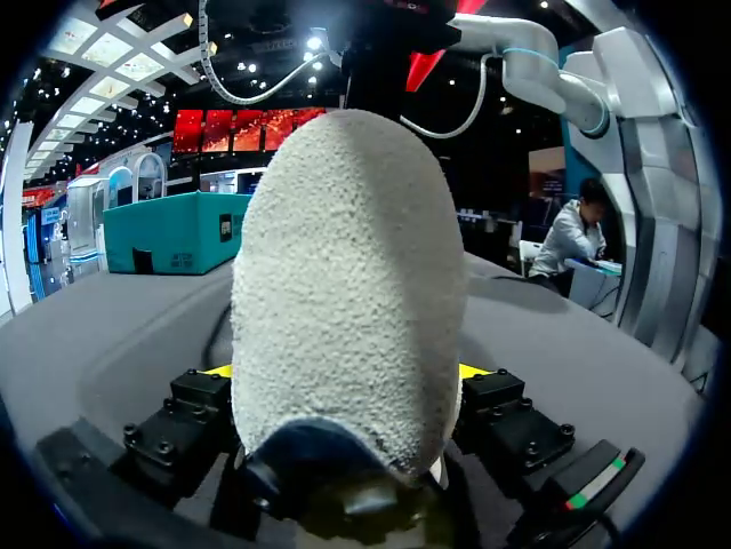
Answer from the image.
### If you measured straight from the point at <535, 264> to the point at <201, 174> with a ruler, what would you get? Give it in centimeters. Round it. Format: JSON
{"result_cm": 629}

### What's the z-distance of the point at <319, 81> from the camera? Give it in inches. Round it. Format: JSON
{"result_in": 169}

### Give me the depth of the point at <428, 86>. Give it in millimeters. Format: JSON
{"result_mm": 3860}

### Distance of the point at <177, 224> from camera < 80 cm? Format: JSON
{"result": true}

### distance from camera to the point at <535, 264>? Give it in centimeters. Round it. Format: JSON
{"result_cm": 127}

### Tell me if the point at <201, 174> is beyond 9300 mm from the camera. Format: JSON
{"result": false}

